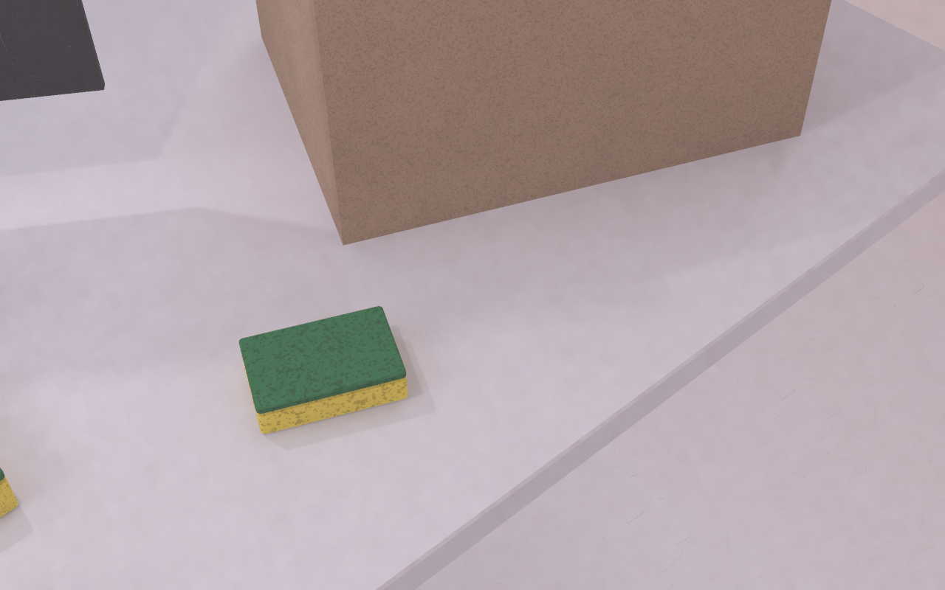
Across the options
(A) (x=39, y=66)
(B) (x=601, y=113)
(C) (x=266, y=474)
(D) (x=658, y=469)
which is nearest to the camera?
(C) (x=266, y=474)

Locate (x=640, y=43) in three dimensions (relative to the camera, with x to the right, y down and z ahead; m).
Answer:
(0.125, -0.187, 0.909)

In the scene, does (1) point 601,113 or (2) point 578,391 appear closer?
(2) point 578,391

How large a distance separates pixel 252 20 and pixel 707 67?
457 millimetres

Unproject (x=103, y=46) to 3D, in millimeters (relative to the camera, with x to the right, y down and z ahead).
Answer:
(-343, -231, 1141)

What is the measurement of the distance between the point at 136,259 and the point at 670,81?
434mm

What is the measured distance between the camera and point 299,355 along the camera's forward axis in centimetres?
83.5

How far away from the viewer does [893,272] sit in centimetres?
194.2

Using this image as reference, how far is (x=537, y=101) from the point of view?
36.04 inches

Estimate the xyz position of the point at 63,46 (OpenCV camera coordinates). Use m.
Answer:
(-0.292, -0.178, 0.876)

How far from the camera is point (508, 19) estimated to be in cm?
85.5

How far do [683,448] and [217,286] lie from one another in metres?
0.95

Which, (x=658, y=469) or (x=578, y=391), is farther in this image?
(x=658, y=469)

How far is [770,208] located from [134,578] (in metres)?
0.55

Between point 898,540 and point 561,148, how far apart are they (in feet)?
3.01

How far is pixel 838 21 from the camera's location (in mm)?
1156

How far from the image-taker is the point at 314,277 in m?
0.93

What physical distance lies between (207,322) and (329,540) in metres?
0.21

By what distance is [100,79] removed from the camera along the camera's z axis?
90.0 centimetres

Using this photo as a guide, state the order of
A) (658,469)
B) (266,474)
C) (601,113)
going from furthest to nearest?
(658,469) > (601,113) > (266,474)

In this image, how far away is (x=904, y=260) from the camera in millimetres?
1960

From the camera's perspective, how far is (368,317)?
85.9cm
